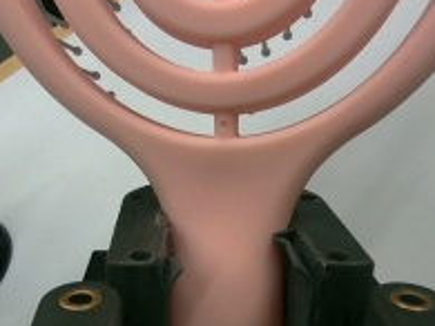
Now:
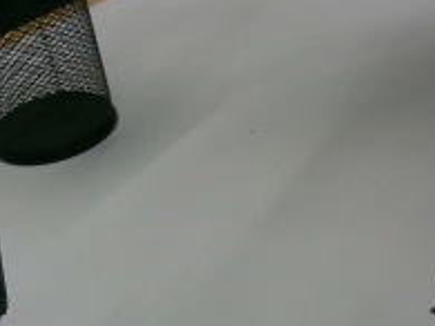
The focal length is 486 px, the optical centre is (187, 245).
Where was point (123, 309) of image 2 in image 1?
out of view
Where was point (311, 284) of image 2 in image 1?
out of view
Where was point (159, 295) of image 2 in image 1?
out of view
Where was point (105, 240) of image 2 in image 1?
out of view
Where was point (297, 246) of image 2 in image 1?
out of view
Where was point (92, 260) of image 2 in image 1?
out of view
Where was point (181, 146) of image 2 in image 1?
hidden
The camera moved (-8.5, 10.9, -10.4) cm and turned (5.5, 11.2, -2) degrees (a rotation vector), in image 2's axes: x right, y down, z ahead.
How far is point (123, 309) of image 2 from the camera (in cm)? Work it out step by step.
In image 1: out of view, so can't triangulate
Estimated depth: about 19.4 cm
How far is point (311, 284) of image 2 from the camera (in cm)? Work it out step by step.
In image 1: out of view, so can't triangulate
Estimated depth: about 19.2 cm
